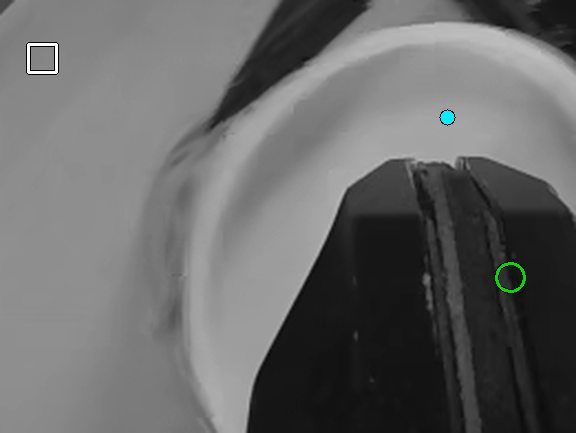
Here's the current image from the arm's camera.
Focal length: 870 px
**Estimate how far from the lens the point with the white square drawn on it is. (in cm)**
25.2

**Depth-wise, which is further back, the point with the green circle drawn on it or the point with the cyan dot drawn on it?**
point with the cyan dot drawn on it

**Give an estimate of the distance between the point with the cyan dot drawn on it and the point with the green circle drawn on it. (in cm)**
5.6

